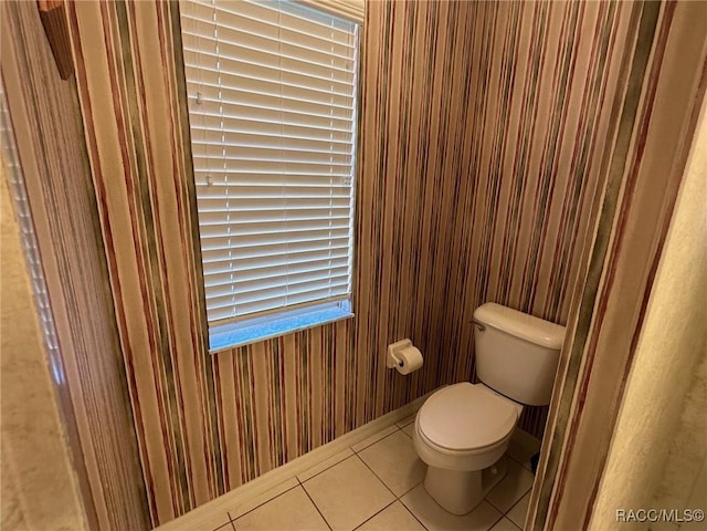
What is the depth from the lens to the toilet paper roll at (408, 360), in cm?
177.2
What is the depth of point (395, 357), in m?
1.81
